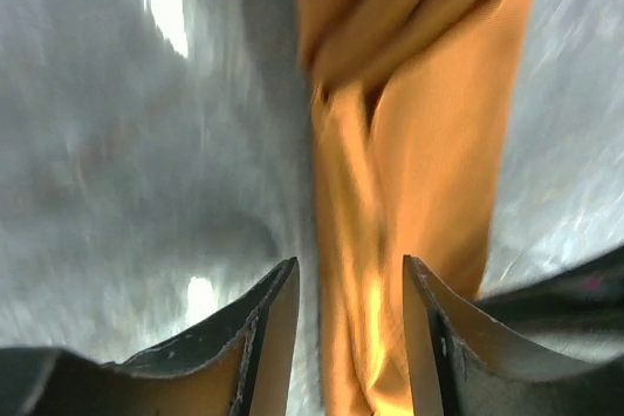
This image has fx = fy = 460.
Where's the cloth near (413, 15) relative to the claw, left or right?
right
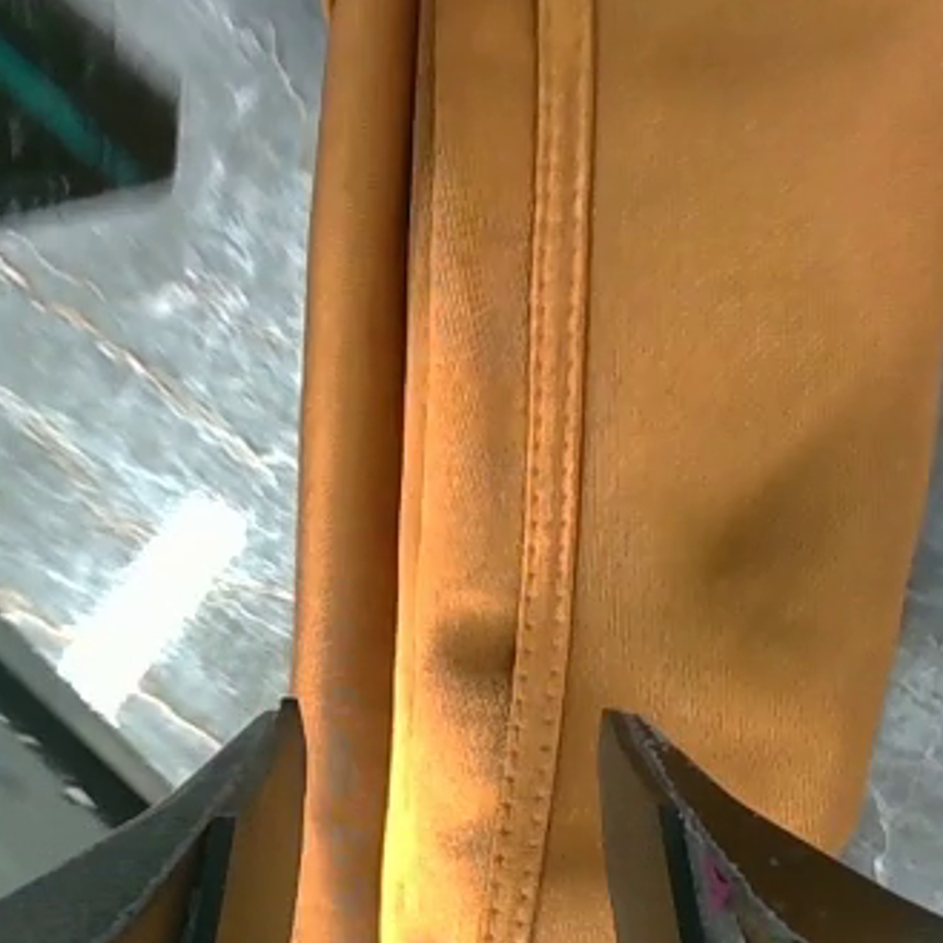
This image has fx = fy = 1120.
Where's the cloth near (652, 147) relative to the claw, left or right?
right
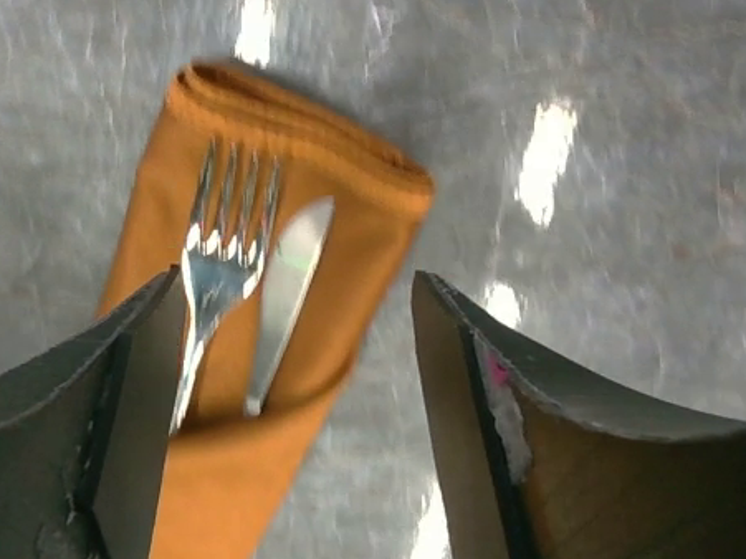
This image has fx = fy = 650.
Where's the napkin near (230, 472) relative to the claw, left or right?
left
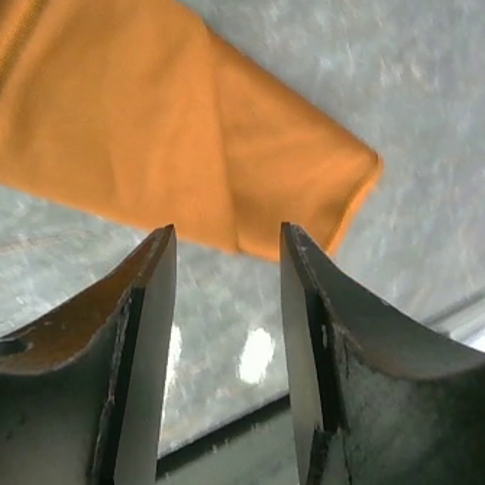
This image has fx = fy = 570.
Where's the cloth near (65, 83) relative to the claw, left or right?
left
